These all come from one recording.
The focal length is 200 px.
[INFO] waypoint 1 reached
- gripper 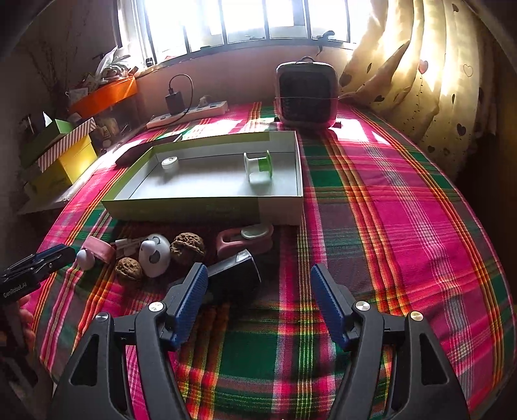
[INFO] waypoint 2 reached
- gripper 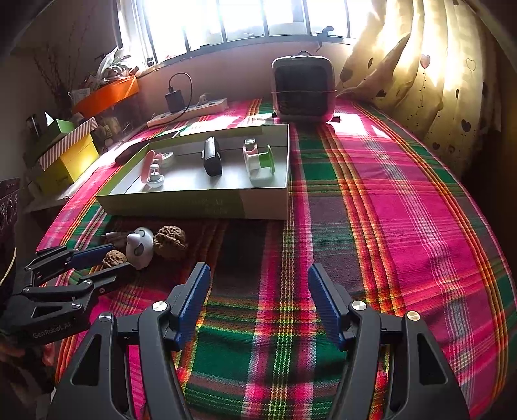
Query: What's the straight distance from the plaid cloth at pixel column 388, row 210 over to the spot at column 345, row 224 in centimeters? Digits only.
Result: 5.4
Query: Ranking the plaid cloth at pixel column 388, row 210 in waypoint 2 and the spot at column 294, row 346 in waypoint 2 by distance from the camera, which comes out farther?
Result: plaid cloth at pixel column 388, row 210 in waypoint 2
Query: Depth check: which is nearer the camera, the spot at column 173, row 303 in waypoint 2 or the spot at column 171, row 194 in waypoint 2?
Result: spot at column 173, row 303 in waypoint 2
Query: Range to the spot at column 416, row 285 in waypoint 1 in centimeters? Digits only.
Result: 12.2
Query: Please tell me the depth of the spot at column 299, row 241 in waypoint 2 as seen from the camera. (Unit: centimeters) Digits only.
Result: 16.0
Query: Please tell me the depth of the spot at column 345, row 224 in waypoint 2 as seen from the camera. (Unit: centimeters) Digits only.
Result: 16.4
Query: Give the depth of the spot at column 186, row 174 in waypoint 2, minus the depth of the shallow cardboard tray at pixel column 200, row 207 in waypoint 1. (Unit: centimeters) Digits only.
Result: 7.8
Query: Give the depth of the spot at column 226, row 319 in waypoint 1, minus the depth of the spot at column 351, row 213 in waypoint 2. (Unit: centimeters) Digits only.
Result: -4.2
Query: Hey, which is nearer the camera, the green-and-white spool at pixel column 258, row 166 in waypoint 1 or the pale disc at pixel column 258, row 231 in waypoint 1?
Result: pale disc
